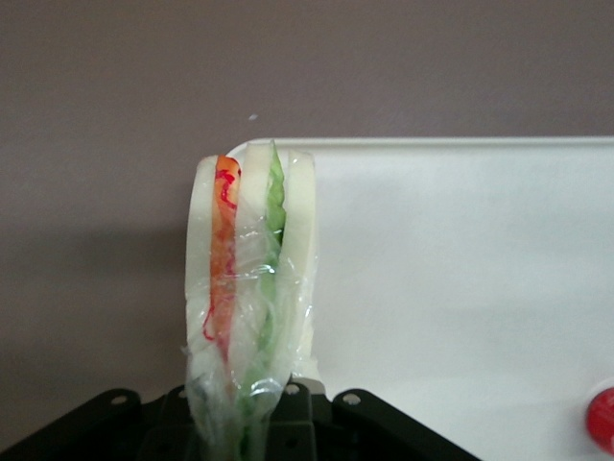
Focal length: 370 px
What's the range from the camera to the tray seen at 460,268? Answer in a sentence.
The depth of the tray seen at 460,268 is 25.5 centimetres.

The surface at 107,202 vs the surface at 200,162, which is nearer the lens? Answer in a sentence.
Between the surface at 200,162 and the surface at 107,202, the nearer to the camera turns out to be the surface at 200,162.

Of the sandwich seen at 252,288 and the surface at 224,172, which lies nearer to the camera? Answer in a sentence.
Comparing the sandwich seen at 252,288 with the surface at 224,172, the nearer to the camera is the sandwich seen at 252,288.

How far away does the surface at 421,178 sit from the point where this was shot? Answer in a sentence.
Along the camera's viewing axis, the surface at 421,178 is 24.9 centimetres out.

